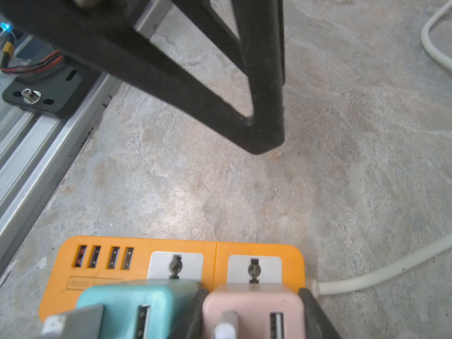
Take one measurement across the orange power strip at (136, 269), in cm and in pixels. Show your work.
True size: about 15.5 cm
Edges: (49, 280), (299, 251)
Size in pixels = sqrt((299 - 49)^2 + (280 - 251)^2) = 252 px
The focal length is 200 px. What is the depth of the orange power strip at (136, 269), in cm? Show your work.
Distance from the camera = focal length * true size / size in pixels = 200 * 15.5 / 252 = 12.3 cm
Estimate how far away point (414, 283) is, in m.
0.15
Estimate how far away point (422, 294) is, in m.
0.15
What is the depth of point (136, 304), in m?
0.08
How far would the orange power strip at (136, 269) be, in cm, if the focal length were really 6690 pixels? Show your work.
Distance from the camera = focal length * true size / size in pixels = 6690 * 15.5 / 252 = 411.5 cm
